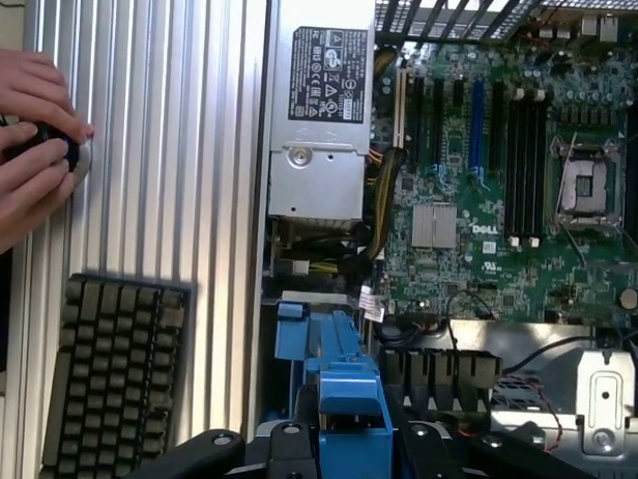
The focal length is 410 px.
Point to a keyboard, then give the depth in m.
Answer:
(110, 375), 0.411 m

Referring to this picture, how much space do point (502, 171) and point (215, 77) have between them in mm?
324

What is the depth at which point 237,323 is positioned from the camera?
0.437 metres

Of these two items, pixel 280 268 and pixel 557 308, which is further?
pixel 557 308

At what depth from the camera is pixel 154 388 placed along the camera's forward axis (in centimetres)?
40.6

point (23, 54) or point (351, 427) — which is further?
point (23, 54)

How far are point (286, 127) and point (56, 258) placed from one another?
1.088ft

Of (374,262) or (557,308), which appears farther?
(557,308)

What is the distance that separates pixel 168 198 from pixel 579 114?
1.461 ft

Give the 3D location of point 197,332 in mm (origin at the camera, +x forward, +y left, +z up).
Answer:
(437, 131, -100)

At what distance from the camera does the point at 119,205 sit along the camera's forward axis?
44.4 cm

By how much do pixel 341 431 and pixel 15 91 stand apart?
44.2 centimetres

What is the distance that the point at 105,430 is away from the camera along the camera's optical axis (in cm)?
40.7

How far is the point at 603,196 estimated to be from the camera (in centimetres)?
42.0

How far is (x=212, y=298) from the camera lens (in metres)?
0.440

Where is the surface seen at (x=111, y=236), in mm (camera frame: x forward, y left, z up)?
(444, 228, 3)

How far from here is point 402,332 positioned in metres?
0.416

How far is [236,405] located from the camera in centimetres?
43.2
